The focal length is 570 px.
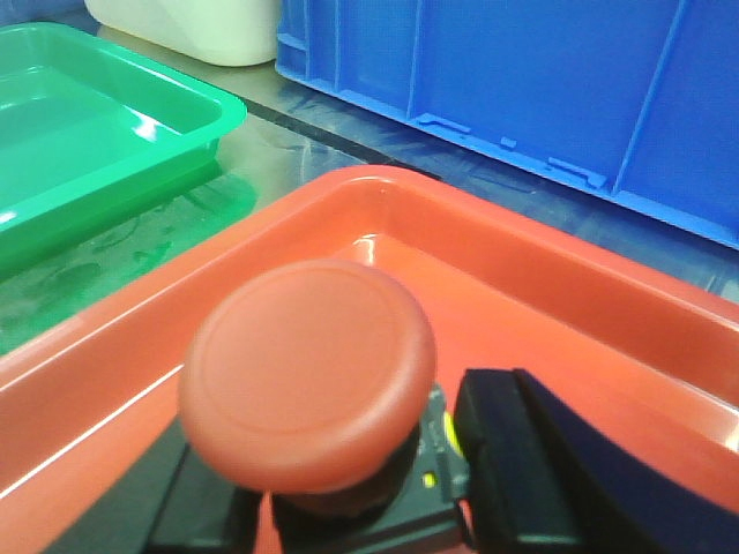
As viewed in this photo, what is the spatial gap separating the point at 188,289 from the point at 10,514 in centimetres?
9.1

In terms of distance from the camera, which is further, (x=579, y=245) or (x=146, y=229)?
(x=146, y=229)

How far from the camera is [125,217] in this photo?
301mm

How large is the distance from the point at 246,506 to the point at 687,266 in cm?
27.0

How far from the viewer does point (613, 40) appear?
28.3 cm

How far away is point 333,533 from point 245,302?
1.47 inches

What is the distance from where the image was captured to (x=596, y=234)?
11.99 inches

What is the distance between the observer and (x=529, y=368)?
0.229 metres

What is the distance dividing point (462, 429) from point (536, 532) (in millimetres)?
25

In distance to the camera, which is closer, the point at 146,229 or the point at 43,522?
the point at 43,522

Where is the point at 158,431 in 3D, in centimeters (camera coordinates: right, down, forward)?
(-7.5, 6.0, 20.2)

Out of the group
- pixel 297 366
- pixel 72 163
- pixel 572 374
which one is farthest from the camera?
pixel 72 163

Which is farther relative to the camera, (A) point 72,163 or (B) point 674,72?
(A) point 72,163

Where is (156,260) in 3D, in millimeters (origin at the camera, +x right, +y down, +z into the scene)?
(-105, 0, 279)

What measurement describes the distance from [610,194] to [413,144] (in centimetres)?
12.7

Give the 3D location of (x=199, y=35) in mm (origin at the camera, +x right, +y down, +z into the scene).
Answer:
(-135, -177, 451)

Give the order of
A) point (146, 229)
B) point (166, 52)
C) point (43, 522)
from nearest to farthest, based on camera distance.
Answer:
point (43, 522) → point (146, 229) → point (166, 52)

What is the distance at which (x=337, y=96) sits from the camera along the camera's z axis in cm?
40.7

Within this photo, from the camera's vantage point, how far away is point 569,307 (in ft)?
0.802

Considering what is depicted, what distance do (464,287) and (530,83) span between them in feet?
0.440

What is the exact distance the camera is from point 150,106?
1.262ft

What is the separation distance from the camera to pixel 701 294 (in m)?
0.222

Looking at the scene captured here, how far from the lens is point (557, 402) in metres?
0.098
